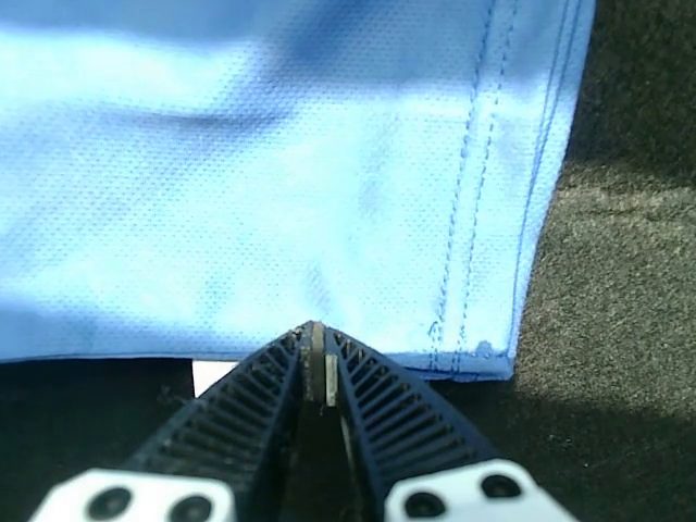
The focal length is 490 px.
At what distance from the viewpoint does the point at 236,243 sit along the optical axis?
5.60 inches

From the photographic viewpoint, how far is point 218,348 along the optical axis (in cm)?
14.4

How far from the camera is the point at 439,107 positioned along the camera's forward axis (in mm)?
137

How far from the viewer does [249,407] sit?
0.327 feet

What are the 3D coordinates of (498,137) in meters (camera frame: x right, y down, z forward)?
(0.043, -0.032, 0.137)

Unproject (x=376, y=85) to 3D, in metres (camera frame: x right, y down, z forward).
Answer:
(0.009, -0.047, 0.136)

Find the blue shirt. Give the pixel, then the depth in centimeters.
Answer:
(273, 196), 14.1 centimeters

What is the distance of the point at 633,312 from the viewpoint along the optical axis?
6.14 inches

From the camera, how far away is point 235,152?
139 mm

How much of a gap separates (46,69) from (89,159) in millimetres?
26

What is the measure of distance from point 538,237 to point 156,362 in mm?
124

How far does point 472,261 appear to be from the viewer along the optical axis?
0.468 ft

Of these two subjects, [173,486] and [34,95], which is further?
[34,95]

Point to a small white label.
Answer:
(212, 375)

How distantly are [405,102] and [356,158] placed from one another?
0.020 meters

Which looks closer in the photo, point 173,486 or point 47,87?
point 173,486

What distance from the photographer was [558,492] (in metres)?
0.168

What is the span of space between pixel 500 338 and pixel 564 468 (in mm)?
60

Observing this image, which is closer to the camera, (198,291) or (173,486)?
(173,486)
